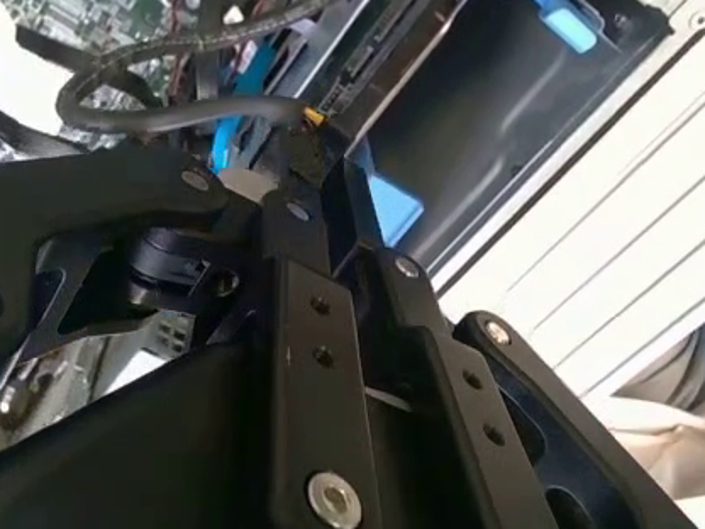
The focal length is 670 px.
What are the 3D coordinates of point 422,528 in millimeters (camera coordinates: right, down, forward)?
(8, 29, 78)

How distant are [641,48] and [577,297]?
295mm

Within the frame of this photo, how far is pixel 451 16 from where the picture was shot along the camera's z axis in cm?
18.7

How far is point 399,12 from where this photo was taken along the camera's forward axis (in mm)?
185

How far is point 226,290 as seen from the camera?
0.11 metres

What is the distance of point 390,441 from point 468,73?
0.21 meters

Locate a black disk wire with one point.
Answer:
[153, 105]

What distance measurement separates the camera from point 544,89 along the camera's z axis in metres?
0.23

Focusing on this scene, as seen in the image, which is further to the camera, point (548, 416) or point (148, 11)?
point (148, 11)

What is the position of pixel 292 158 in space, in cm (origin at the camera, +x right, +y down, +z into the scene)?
(-1.3, -2.2, 13.8)

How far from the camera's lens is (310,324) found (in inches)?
3.46

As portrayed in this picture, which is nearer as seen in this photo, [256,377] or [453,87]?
[256,377]

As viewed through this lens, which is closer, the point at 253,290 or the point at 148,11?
the point at 253,290

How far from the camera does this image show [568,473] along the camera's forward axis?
105 millimetres

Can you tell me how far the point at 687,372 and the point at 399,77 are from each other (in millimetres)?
632

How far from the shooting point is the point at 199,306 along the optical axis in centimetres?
11.1

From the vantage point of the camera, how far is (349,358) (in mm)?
87

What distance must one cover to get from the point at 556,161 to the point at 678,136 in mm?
235
